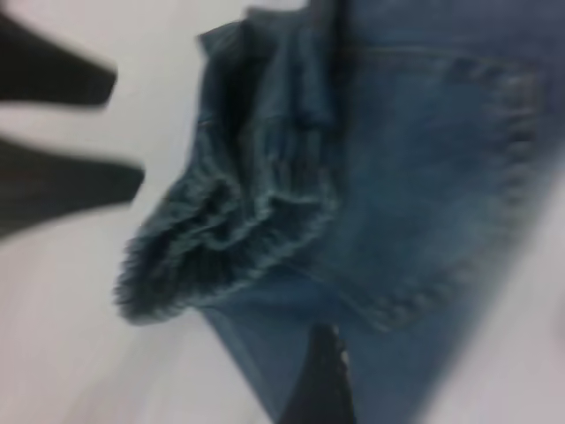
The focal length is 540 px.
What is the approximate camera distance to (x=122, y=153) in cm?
47.9

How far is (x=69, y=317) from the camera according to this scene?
1.668ft

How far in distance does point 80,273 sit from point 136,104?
0.165 m

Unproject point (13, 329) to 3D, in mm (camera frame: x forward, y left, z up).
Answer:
(591, 288, -123)

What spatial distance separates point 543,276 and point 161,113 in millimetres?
313

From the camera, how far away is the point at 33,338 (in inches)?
21.82

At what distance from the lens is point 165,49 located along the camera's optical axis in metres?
0.450

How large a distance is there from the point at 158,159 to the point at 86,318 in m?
0.165

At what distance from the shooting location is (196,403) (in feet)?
1.218

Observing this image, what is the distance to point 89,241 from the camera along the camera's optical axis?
0.500 meters

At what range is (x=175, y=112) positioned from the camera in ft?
1.405

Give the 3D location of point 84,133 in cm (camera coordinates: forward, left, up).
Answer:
(53.7, 19.2, 8.3)

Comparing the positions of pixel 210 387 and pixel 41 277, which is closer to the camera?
pixel 210 387

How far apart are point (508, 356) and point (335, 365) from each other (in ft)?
0.594

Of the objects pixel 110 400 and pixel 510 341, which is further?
pixel 110 400

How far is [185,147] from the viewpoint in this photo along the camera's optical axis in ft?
1.345

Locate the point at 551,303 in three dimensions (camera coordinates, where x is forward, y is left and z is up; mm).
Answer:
(243, -123, -39)

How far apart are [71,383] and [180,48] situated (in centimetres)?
31.1

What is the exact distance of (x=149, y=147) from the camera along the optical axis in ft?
1.468

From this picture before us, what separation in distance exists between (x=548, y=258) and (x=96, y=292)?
1.216 feet

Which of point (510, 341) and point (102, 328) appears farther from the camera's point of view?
point (102, 328)

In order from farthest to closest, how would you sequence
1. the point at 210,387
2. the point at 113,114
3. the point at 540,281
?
the point at 113,114, the point at 210,387, the point at 540,281

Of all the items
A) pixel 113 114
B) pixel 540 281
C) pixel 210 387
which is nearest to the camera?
pixel 540 281
